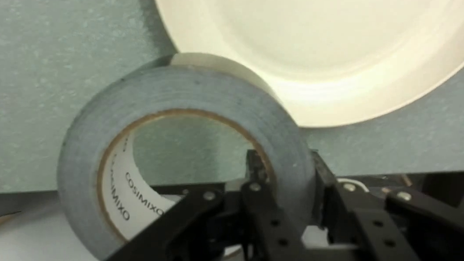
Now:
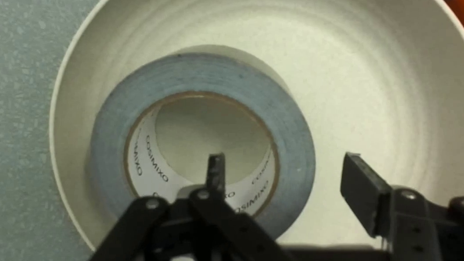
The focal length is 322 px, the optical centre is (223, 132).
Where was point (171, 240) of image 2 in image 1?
on the gripper
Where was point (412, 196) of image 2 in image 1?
on the gripper
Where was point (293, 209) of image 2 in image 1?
moved
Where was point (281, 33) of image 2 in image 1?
out of view
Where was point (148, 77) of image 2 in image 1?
moved
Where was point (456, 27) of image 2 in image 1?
out of view
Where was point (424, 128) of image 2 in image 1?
out of view
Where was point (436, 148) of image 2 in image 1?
out of view
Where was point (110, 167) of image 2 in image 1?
moved
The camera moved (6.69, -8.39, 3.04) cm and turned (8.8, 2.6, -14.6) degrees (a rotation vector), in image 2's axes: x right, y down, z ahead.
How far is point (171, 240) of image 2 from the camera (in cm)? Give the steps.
In image 1: it moves with the camera, so can't triangulate
Depth by eye ≈ 11.5 cm
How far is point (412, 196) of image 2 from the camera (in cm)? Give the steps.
In image 1: it moves with the camera, so can't triangulate
Depth by eye ≈ 12.0 cm
